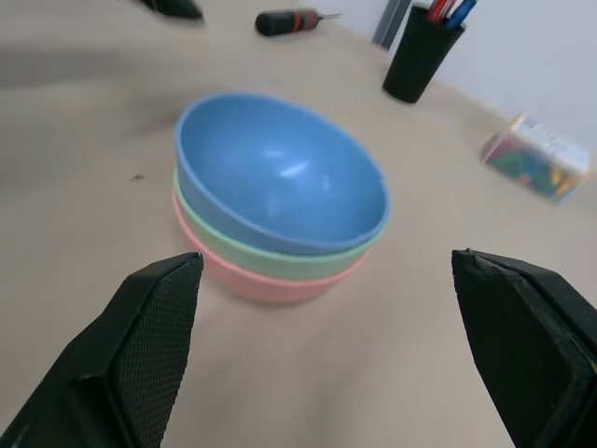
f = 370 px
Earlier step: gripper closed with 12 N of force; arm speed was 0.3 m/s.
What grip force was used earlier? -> 12 N
Is the pink bowl at column 266, row 284 less than 90 mm away from where the picture was taken? Yes or no? -> no
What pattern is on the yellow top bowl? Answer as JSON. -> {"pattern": "none", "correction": "the top bowl is plain blue, not yellow"}
Work out how far the green bowl at column 280, row 257 is from the camera's viewpoint. In millimetres, please. Roughly is fine. -> 188
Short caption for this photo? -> Stacked pastel bowls between gripper fingers
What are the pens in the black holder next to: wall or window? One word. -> Wall
